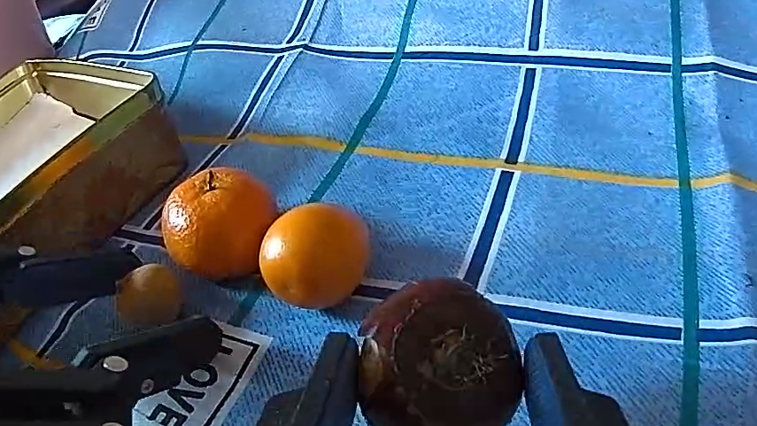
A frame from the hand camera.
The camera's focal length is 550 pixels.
If the arm must stay on the far side of the orange near x=315, y=251 from the dark brown rough-skinned round fruit near x=438, y=371, which side of the orange near x=315, y=251 should it be on, right or left?
a: left b: right
a
To shift a digital zoom from framing the orange near x=315, y=251 to framing the dark brown rough-skinned round fruit near x=438, y=371, which horizontal direction must the view pan in the image, left or right?
a: right b: left
a
If a torch held at the camera lights two identical objects, which ends up lit more strongly, the orange near x=315, y=251 or the dark brown rough-skinned round fruit near x=438, y=371?
a: the dark brown rough-skinned round fruit b: the orange
a
With only the camera's flash lighting them and equally reflective surfaces, which should I tell someone will look dimmer, the orange near x=315, y=251 or the dark brown rough-skinned round fruit near x=438, y=371?
a: the dark brown rough-skinned round fruit b: the orange
b
